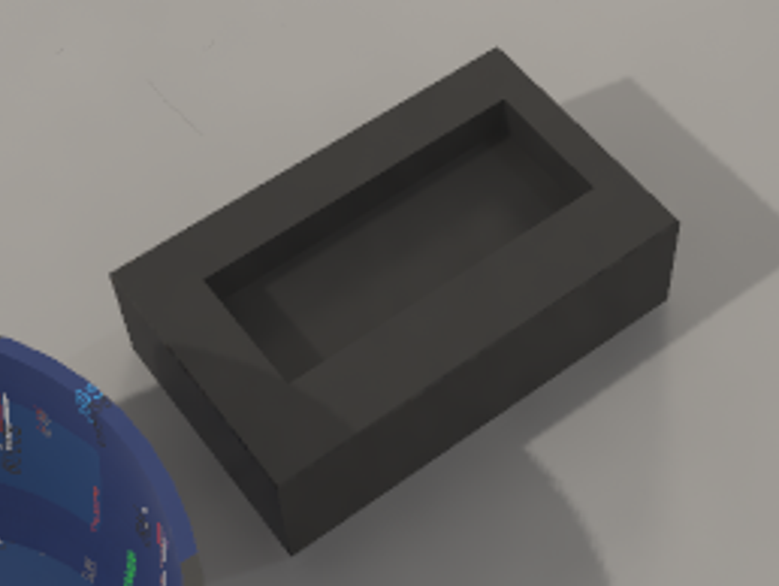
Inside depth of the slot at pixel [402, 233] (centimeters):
1.0 centimetres
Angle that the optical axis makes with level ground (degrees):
57 deg
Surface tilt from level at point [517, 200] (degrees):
0 deg
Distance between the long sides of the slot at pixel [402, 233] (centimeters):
2.8 centimetres
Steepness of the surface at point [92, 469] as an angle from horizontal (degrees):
81 deg
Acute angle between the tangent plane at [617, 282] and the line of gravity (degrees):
1 deg
